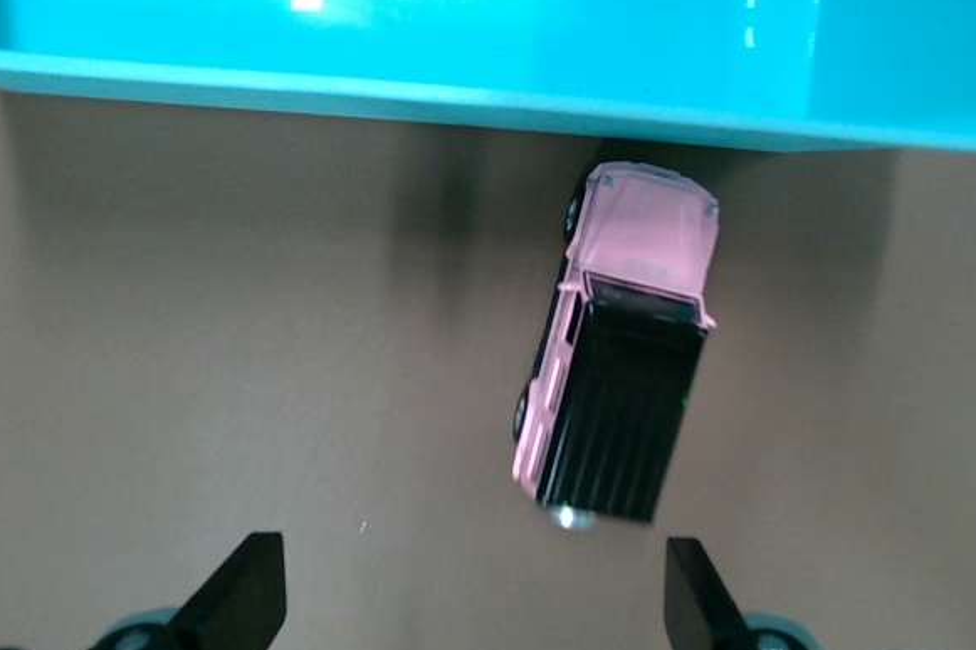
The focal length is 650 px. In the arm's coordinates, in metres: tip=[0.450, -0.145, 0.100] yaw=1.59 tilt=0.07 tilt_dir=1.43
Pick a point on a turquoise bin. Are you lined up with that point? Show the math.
Turquoise bin: at (486, 10)
Spot straight below the gripper: (475, 427)
Offset right in the picture ~ 0.007 m
Offset up in the picture ~ 0.164 m
Picture right, in the arm's axes = (cos(yaw), sin(yaw)) = (cos(1.59), sin(1.59)) = (-0.019, 1.000)
Picture up, in the arm's axes = (-sin(yaw), cos(yaw)) = (-1.000, -0.019)
Move = offset right * picture right + offset up * picture up = 0.007 * (-0.019, 1.000) + 0.164 * (-1.000, -0.019) = (-0.164, 0.004) m
Goal = tip + move = (0.450, -0.145) + (-0.164, 0.004) = (0.286, -0.141) m
Length of the move = sqrt((-0.164)**2 + 0.004**2) = 0.164 m
Lined up (within 0.02 m)? 0.164 >= 0.02, so no
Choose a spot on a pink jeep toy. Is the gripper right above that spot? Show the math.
Pink jeep toy: at (619, 356)
Spot straight below the gripper: (475, 427)
Offset right in the picture ~ 0.049 m
Offset up in the picture ~ 0.037 m
Picture right, in the arm's axes = (cos(yaw), sin(yaw)) = (cos(1.59), sin(1.59)) = (-0.019, 1.000)
Picture up, in the arm's axes = (-sin(yaw), cos(yaw)) = (-1.000, -0.019)
Move = offset right * picture right + offset up * picture up = 0.049 * (-0.019, 1.000) + 0.037 * (-1.000, -0.019) = (-0.038, 0.048) m
Goal = tip + move = (0.450, -0.145) + (-0.038, 0.048) = (0.412, -0.097) m
Length of the move = sqrt((-0.038)**2 + 0.048**2) = 0.061 m
Lined up (within 0.02 m)? 0.061 >= 0.02, so no
